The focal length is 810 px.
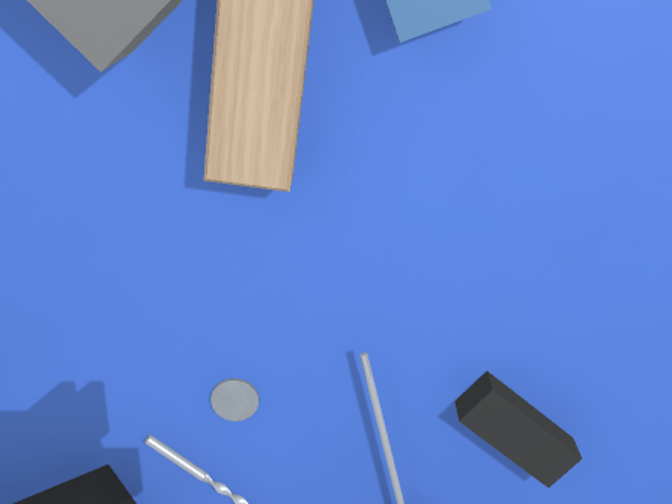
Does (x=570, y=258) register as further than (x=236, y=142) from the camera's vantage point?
Yes

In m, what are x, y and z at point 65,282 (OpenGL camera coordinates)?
(-0.102, -0.011, -0.311)

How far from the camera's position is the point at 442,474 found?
1.126ft

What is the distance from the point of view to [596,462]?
340 mm

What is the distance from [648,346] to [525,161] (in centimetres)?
9.4

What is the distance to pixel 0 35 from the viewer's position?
277mm

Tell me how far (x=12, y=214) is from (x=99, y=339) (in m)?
0.058

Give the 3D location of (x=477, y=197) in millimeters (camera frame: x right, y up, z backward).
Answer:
(52, 20, -296)

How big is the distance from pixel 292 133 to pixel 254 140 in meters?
0.013

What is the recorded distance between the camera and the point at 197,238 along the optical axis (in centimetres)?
30.4

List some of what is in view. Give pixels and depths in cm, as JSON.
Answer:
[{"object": "block", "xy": [257, 85], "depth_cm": 26.0}, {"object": "coin", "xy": [235, 399], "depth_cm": 32.8}]

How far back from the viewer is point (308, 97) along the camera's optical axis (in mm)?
283

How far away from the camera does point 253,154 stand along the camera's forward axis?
268mm

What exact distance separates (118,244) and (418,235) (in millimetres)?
112

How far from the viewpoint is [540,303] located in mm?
312

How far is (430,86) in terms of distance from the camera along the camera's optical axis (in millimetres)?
281
